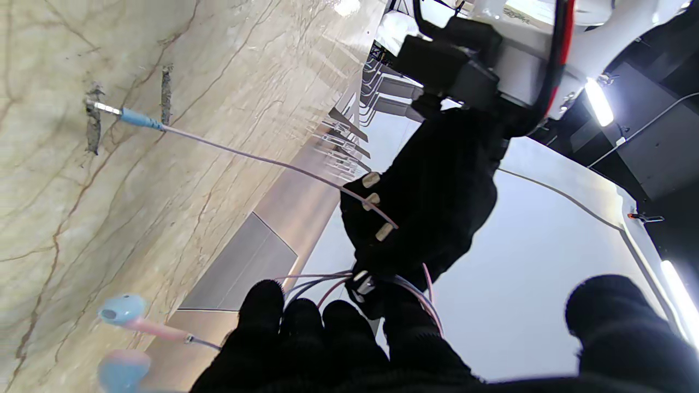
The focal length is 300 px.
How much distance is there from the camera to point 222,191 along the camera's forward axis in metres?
0.38

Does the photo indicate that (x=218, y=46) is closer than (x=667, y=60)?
Yes

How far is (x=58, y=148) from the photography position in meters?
0.15

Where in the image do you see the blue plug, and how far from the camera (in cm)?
[136,117], 19.1 cm

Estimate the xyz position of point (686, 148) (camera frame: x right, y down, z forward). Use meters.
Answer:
(2.763, -0.397, 2.386)

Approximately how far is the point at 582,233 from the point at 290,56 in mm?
1078

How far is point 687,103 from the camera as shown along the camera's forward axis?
2.51m

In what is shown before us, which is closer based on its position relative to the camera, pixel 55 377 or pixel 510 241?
pixel 55 377

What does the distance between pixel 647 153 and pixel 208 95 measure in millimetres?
3742

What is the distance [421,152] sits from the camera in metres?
0.19

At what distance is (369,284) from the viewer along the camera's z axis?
0.570 ft

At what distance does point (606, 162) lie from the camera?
305.7cm

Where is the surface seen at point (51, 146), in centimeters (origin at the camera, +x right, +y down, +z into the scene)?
(-15.1, -2.6, 14.8)

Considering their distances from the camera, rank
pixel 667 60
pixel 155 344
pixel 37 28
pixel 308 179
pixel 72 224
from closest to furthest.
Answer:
pixel 37 28
pixel 72 224
pixel 155 344
pixel 308 179
pixel 667 60

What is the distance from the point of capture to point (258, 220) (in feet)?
1.95

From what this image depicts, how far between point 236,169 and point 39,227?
233 millimetres

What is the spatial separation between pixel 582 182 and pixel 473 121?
4.381 feet

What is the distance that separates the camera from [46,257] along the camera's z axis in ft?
0.58
